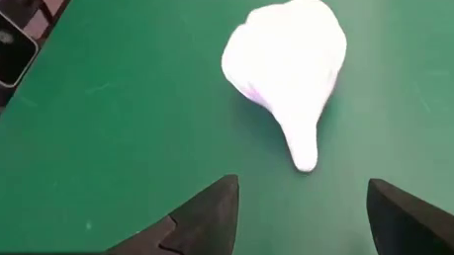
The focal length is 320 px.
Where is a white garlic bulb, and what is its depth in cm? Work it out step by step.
Position in the image: (290, 58)
Opposite edges: (262, 105), (346, 39)
Span in the image = √((346 - 262)² + (105 - 39)²) = 107 px
True span ≈ 5.1 cm
Depth = focal length · true span / span in the image = 320 · 5.1 / 107 = 15.3 cm
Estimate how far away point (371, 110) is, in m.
0.166
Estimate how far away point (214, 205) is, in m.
0.080
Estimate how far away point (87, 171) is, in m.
0.174
